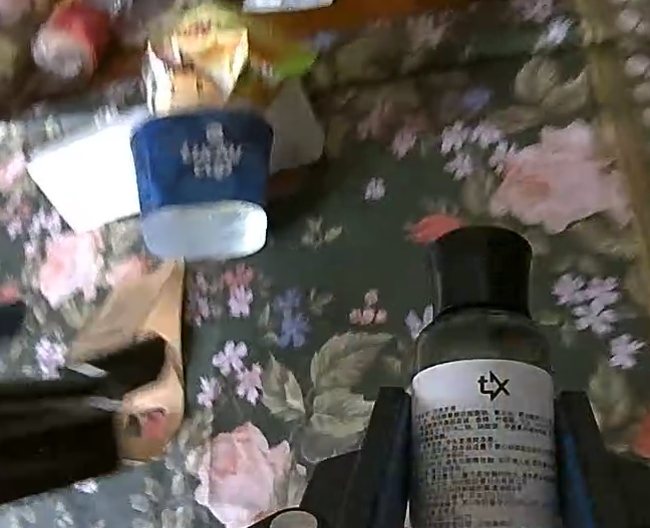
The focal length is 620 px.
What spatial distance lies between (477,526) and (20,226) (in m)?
0.363

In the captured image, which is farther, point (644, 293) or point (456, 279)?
point (644, 293)

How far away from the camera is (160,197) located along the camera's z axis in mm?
259

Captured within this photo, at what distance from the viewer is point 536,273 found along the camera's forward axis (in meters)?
0.225

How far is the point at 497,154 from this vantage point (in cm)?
25.9

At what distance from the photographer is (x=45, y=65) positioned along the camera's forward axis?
0.422 metres

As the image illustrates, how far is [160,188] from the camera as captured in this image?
0.258 m

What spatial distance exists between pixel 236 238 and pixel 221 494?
111mm

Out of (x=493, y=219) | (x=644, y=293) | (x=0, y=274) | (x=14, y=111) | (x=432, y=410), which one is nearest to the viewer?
(x=432, y=410)

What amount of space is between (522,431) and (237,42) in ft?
0.701

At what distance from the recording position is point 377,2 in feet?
1.200

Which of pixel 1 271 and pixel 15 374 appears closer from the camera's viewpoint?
pixel 15 374

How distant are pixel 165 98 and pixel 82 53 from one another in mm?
201

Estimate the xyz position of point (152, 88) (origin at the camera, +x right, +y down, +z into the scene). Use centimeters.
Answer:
(-8.4, -8.0, 27.6)

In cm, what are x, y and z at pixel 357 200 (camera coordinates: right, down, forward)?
(1.4, -2.8, 27.4)

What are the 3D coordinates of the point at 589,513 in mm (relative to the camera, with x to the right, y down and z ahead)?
(36, 36, 76)

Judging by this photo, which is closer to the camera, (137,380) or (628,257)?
(137,380)

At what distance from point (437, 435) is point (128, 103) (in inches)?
13.01

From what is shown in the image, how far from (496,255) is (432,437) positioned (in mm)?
37

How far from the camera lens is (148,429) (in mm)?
256

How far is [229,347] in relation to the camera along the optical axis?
26.1 centimetres

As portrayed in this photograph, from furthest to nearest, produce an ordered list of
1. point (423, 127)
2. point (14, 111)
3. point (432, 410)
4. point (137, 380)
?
1. point (14, 111)
2. point (423, 127)
3. point (137, 380)
4. point (432, 410)

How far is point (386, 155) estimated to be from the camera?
28.2cm
